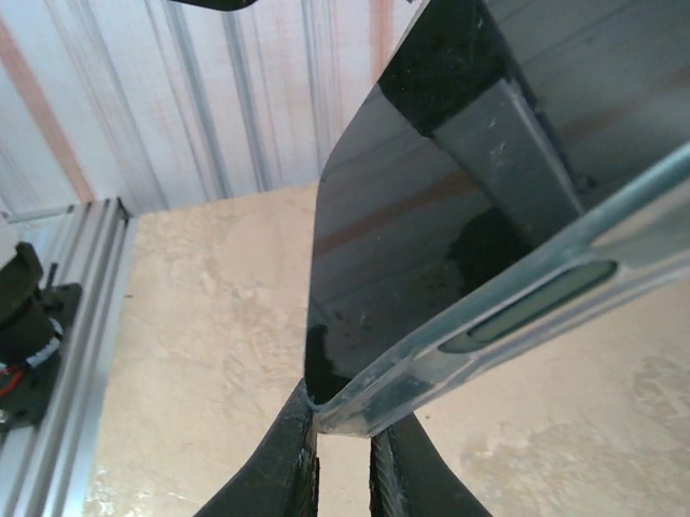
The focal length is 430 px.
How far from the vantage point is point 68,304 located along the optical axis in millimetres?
532

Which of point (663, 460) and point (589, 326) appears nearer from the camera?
point (663, 460)

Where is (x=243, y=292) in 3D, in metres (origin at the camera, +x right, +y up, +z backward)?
(-0.126, -0.046, -0.540)

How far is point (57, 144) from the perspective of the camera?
656 mm

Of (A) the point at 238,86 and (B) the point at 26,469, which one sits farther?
(A) the point at 238,86

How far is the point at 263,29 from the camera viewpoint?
2.027 feet

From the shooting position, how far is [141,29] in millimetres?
584

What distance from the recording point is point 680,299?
48.8 centimetres

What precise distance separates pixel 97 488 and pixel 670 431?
0.510 meters

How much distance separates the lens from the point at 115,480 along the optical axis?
37.4 centimetres

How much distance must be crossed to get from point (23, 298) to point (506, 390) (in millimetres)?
487

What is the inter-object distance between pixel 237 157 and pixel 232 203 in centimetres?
9.2

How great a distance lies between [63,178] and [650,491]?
0.851m

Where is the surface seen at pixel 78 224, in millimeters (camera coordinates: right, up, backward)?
(-425, 50, -677)

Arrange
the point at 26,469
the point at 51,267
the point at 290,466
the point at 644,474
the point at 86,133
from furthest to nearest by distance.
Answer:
the point at 86,133 → the point at 51,267 → the point at 26,469 → the point at 644,474 → the point at 290,466

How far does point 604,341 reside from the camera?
451 mm

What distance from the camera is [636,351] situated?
44.0 centimetres
